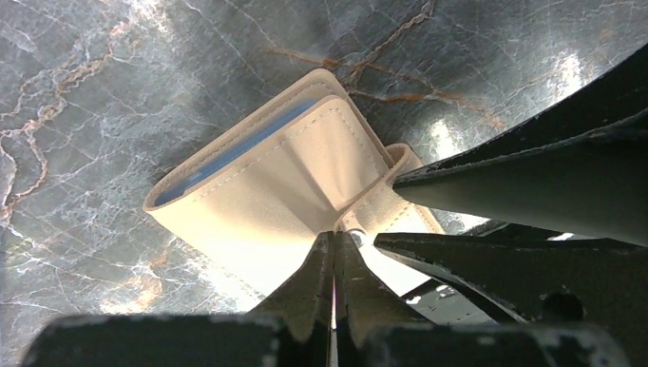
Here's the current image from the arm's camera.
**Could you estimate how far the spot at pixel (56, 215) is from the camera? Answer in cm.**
The depth is 14.8 cm.

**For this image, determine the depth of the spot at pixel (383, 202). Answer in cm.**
It's 15.1 cm away.

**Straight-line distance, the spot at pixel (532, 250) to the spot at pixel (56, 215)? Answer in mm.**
I get 153 mm.

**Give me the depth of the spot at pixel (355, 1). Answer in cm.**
Around 11.9 cm.

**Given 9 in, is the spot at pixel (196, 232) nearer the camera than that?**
Yes.

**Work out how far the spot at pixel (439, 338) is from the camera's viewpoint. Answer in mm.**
The spot at pixel (439, 338) sits about 32 mm away.

